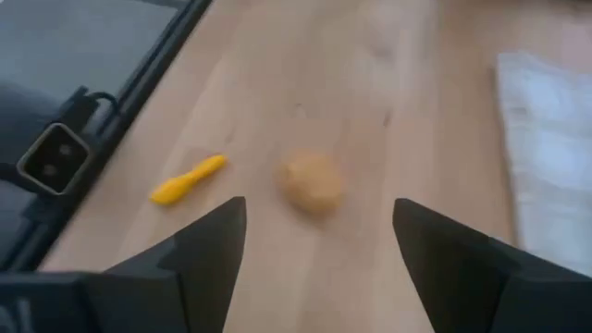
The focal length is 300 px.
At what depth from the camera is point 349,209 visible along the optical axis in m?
0.254

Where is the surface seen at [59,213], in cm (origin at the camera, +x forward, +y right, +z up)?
(23.0, -18.3, -3.9)

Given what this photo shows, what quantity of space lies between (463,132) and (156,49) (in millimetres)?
330

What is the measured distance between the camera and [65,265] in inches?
8.63

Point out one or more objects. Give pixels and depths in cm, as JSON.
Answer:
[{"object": "potato", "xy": [313, 183], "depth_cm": 22.4}]

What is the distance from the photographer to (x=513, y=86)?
12.03 inches

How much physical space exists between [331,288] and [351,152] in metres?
0.118

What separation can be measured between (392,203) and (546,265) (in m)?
0.195

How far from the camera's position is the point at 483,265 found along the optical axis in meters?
0.064

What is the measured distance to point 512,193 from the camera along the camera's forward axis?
0.254 meters

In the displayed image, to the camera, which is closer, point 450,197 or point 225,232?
point 225,232

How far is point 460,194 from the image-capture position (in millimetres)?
256

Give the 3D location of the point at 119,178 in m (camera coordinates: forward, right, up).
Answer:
(0.257, -0.151, -0.013)

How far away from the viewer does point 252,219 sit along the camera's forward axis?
0.804ft

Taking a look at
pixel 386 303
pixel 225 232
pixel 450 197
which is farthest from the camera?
pixel 450 197

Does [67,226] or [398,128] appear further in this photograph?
[398,128]

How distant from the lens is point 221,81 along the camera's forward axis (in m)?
0.308

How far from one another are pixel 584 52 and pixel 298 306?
43.1 cm
